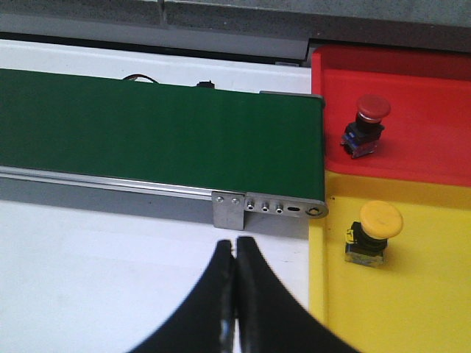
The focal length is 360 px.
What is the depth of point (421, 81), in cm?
56.0
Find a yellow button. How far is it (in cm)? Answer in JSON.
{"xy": [381, 220], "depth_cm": 32.5}
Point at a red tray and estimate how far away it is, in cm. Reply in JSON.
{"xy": [424, 146], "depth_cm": 47.6}
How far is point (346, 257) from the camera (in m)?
0.38
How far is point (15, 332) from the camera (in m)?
0.34
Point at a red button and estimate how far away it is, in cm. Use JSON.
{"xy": [373, 107], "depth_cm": 41.3}
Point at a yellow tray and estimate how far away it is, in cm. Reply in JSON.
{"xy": [408, 304], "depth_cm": 35.1}
